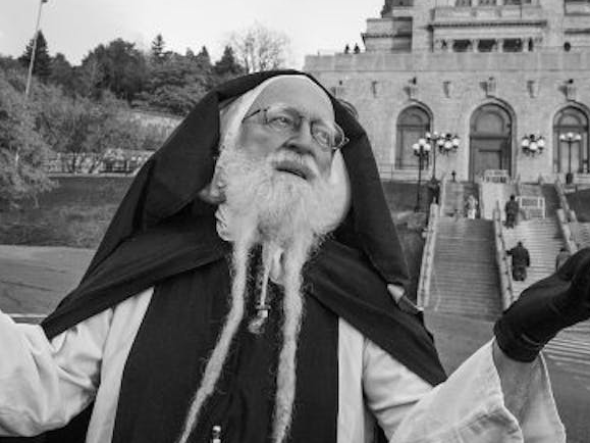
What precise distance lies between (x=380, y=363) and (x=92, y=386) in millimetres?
1146

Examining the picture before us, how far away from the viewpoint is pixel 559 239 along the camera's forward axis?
25011 millimetres

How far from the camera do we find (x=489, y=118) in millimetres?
43036

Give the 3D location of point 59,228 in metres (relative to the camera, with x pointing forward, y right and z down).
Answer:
(31.68, -12.76, 0.30)

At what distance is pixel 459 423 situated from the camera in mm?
1767

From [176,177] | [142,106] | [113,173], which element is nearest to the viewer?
[176,177]

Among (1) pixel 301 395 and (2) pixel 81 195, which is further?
(2) pixel 81 195

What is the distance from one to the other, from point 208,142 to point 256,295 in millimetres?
777

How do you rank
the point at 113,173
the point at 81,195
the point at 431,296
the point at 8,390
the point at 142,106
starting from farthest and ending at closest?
the point at 142,106, the point at 113,173, the point at 81,195, the point at 431,296, the point at 8,390

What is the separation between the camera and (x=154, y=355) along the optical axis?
224 centimetres

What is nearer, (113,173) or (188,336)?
(188,336)

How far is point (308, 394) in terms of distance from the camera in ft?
7.28

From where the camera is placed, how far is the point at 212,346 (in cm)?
231

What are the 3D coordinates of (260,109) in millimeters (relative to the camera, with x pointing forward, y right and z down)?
(2887, -175, -575)

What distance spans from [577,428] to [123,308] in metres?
6.43

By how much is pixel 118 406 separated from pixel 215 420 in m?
0.37

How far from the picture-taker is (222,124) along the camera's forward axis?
3.05 m

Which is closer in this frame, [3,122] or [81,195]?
[3,122]

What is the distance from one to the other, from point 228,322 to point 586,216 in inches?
1231

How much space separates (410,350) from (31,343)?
143 cm

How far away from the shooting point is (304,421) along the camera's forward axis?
2.19 metres

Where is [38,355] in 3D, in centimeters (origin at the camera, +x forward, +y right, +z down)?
(209, -90, 47)

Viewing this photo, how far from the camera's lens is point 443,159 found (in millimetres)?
42218
